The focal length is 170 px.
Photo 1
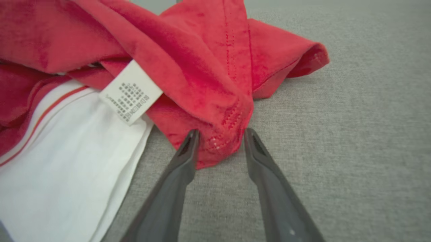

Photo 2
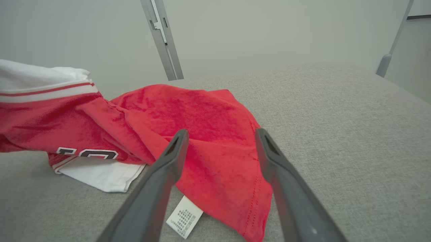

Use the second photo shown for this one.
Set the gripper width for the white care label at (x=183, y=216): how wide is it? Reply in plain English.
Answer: Somewhere near 0.027 metres.
